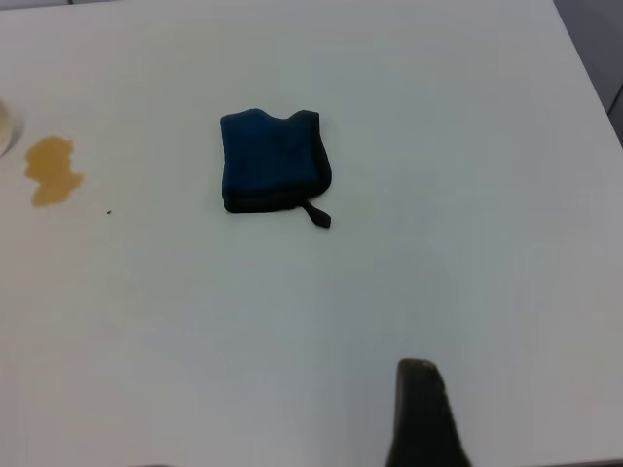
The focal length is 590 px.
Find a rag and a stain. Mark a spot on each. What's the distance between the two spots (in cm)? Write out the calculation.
Rag: at (272, 161), depth ≈ 59.7 cm
Stain: at (54, 171), depth ≈ 62.0 cm
Offset in the image plane ≈ 22.7 cm
Depth offset = 62.0 − 59.7 = 2.3 cm
Distance = √(offset in the image plane² + depth offset²) = √(22.7² + 2.3²) = 22.8 cm
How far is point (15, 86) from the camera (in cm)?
69.3
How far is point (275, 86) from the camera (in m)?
0.680
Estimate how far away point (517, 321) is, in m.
0.510
